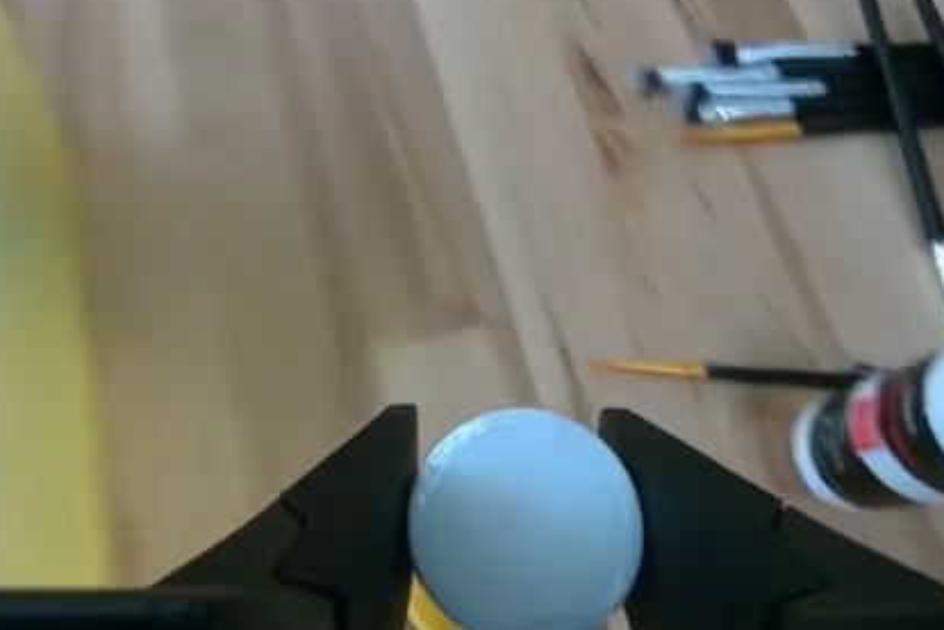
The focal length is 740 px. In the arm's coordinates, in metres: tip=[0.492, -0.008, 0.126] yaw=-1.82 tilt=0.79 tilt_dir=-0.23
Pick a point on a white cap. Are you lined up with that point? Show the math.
White cap: at (526, 506)
Where the gripper would land, going straight down: (516, 456)
Error right in the picture ≈ -0.001 m
Error up in the picture ≈ -0.013 m
Picture right, in the arm's axes = (cos(yaw), sin(yaw)) = (cos(-1.82), sin(-1.82)) = (-0.247, -0.969)
Picture up, in the arm's axes = (-sin(yaw), cos(yaw)) = (0.969, -0.247)
Move = error right · picture right + error up · picture up = -0.001 · (-0.247, -0.969) + (-0.013) · (0.969, -0.247) = (-0.012, 0.004) m
Target = tip + move = (0.492, -0.008) + (-0.012, 0.004) = (0.480, -0.004) m
Distance to move = √((-0.012)² + 0.004²) = 0.013 m
Lined up (within 0.02 m)? 0.013 < 0.02, so yes
